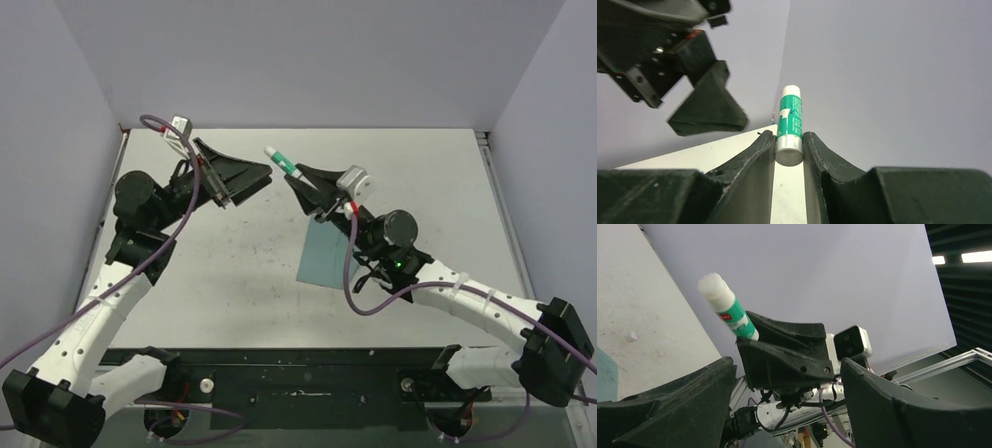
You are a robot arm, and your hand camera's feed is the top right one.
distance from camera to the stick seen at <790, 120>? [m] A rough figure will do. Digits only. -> 0.15
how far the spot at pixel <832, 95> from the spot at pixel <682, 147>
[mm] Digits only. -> 568
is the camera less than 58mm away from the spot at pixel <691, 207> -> yes
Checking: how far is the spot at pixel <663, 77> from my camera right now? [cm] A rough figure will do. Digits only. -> 19
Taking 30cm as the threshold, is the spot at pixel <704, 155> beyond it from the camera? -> yes
